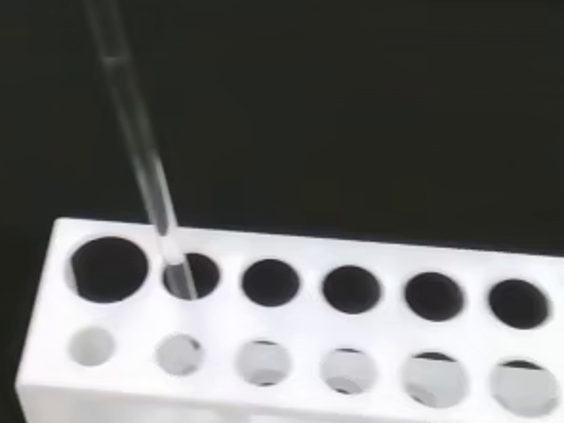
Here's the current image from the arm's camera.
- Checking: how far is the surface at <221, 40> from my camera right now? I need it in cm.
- 60.2 centimeters
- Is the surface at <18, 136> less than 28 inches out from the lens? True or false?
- True
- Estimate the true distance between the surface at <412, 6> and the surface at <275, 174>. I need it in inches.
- 5.3 inches
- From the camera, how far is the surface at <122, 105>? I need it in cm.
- 36.2 centimeters
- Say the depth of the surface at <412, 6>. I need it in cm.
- 61.7 centimeters
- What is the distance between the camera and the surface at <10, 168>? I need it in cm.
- 55.0 centimeters
